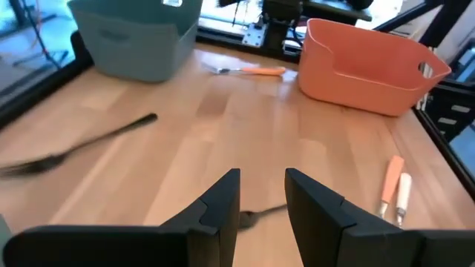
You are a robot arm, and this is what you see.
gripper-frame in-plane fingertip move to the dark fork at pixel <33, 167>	Left: 26.5 cm, then down: 8.1 cm.
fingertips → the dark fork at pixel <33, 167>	32.3 cm.
